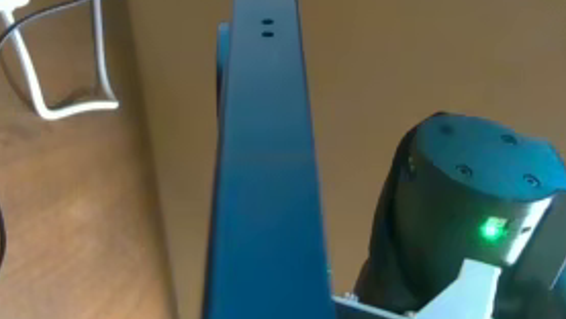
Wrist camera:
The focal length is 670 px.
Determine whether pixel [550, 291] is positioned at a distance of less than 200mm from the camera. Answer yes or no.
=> No.
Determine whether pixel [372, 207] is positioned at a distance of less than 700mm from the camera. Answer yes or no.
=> No.
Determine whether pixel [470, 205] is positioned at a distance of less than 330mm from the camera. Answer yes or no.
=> Yes.
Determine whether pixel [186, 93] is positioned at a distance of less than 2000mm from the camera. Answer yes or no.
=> Yes.
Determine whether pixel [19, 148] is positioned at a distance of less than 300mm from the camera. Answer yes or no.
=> No.
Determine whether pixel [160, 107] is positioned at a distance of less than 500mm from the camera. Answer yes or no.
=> No.
